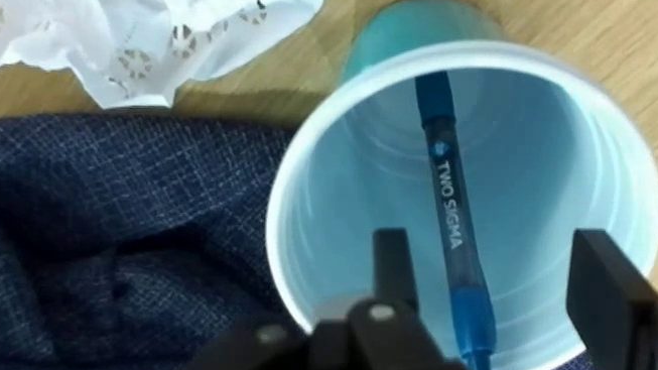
front-most of the surface at x=415, y=134, the dark blue pen at x=449, y=204	The dark blue pen at x=449, y=204.
viewer distance to the surface at x=161, y=78	28 centimeters.
the surface at x=52, y=103 depth value	30 centimeters.
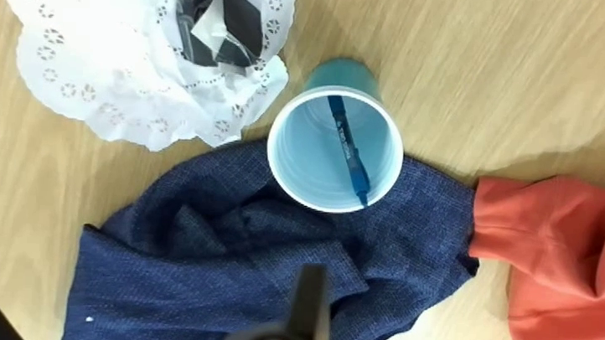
viewer distance to the table at x=530, y=23	51 centimeters.
the surface at x=250, y=38 depth value	51 centimeters.
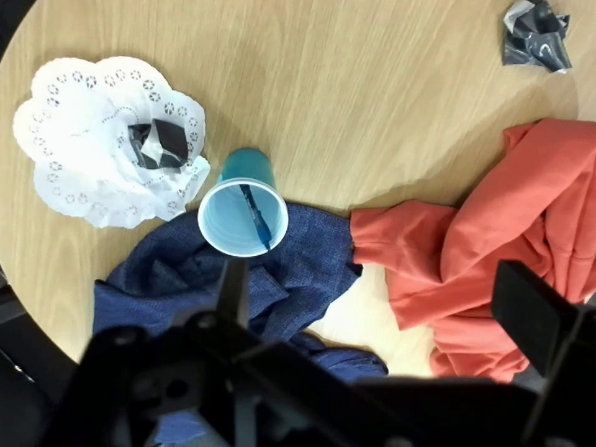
viewer distance to the crinkled shiny black scrap at x=172, y=143	53 centimeters.
the surface at x=370, y=290 depth value	73 centimeters.
